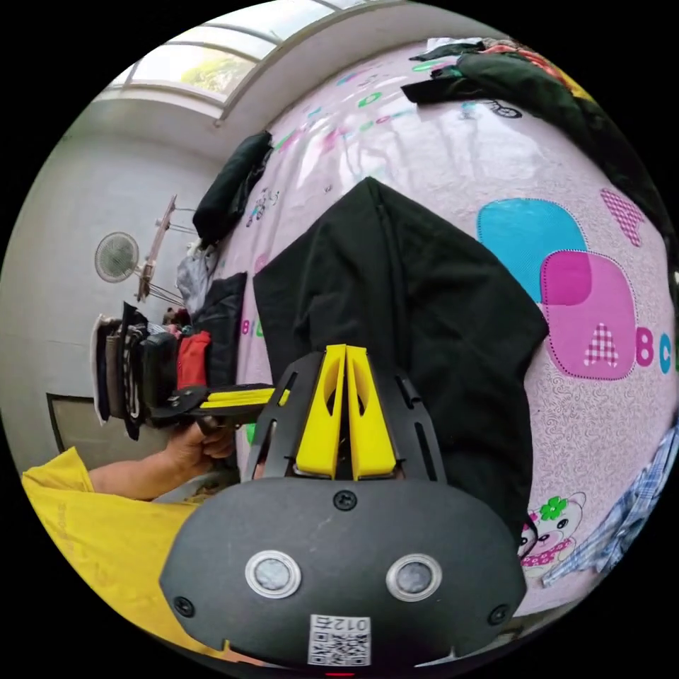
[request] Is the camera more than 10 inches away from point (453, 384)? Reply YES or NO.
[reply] NO
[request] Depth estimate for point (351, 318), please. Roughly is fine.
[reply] It's about 24 centimeters away.
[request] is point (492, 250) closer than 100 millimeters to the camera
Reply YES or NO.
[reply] NO
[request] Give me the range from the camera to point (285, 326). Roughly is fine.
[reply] I'd say 32 centimeters.
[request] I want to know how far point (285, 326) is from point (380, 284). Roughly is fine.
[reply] About 18 centimeters.
